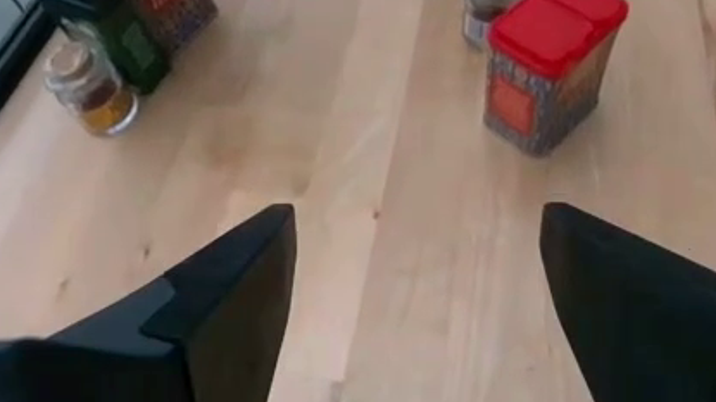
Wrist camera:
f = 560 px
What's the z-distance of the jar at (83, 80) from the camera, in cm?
Around 35.1cm
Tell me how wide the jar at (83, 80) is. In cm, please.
Around 3.8cm
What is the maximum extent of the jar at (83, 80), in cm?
Around 6.5cm
